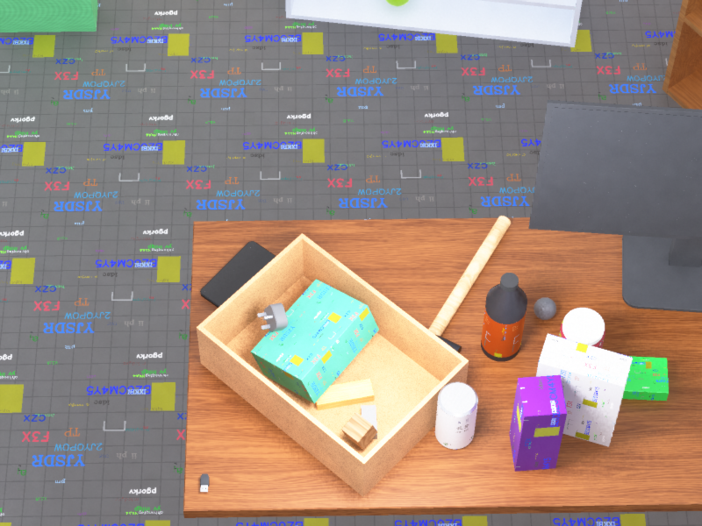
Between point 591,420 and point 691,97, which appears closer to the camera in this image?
point 591,420

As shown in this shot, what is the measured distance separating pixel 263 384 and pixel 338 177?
1.45 meters

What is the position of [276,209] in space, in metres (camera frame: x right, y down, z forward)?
(-0.176, -0.128, 4.426)

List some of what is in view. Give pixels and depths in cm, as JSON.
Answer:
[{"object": "box", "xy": [647, 379], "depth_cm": 319.3}]

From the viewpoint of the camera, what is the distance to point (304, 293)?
3215 mm

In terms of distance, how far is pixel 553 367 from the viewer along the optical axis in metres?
3.00

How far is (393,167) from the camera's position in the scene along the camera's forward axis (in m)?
4.50

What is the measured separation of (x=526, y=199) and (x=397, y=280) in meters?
1.17

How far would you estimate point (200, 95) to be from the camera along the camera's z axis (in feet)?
15.13

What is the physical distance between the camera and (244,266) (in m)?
3.34

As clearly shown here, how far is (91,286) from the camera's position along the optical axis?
14.121 feet

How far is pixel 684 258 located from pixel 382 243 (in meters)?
0.54

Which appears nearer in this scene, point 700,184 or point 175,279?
point 700,184

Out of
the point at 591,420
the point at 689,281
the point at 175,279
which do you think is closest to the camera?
the point at 591,420

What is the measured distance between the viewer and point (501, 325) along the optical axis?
3145 mm

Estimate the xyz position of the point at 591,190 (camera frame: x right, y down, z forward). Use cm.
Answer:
(40.7, -12.2, 315.5)

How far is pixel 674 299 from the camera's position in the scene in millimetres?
3304

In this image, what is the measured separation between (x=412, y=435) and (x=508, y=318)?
0.828ft
